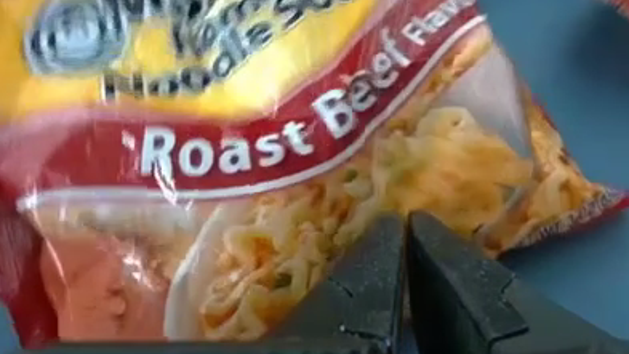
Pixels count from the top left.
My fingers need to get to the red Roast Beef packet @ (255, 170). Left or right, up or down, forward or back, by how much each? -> 2.9 cm left, 1.8 cm up and 0.8 cm back.
